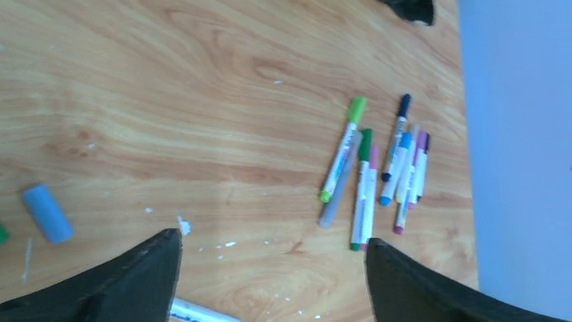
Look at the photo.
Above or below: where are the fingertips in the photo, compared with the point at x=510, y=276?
Above.

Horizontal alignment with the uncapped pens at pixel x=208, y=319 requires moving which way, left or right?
Left.

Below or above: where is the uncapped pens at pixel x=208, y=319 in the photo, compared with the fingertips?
Below.

